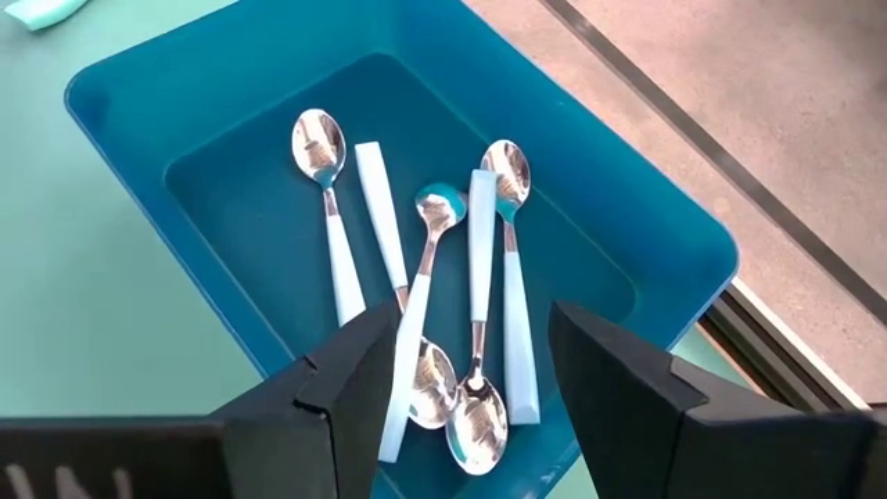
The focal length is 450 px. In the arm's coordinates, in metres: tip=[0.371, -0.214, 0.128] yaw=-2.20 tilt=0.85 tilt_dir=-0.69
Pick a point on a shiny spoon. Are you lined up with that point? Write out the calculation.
Shiny spoon: at (478, 420)
Where the gripper would land, going straight down: (447, 401)
Offset right in the image ~ 0.014 m
Offset up in the image ~ -0.008 m
Image right, in the arm's axes = (cos(yaw), sin(yaw)) = (cos(-2.20), sin(-2.20)) = (-0.589, -0.808)
Image up, in the arm's axes = (-sin(yaw), cos(yaw)) = (0.808, -0.589)
Move = offset right * image right + offset up * image up = 0.014 * (-0.589, -0.808) + (-0.008) * (0.808, -0.589) = (-0.015, -0.007) m
Goal = tip + move = (0.371, -0.214) + (-0.015, -0.007) = (0.356, -0.221) m
Length of the move = sqrt((-0.015)**2 + (-0.007)**2) = 0.017 m
Lined up (within 0.02 m)? 0.017 < 0.02, so yes
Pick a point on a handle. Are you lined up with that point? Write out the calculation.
Handle: at (417, 304)
Where the gripper would land, going straight down: (447, 401)
Offset right in the image ~ -0.015 m
Offset up in the image ~ 0.046 m
Image right, in the arm's axes = (cos(yaw), sin(yaw)) = (cos(-2.20), sin(-2.20)) = (-0.589, -0.808)
Image up, in the arm's axes = (-sin(yaw), cos(yaw)) = (0.808, -0.589)
Move = offset right * image right + offset up * image up = -0.015 * (-0.589, -0.808) + 0.046 * (0.808, -0.589) = (0.046, -0.015) m
Goal = tip + move = (0.371, -0.214) + (0.046, -0.015) = (0.417, -0.229) m
Length of the move = sqrt(0.046**2 + (-0.015)**2) = 0.048 m
Lined up (within 0.02 m)? 0.048 >= 0.02, so no
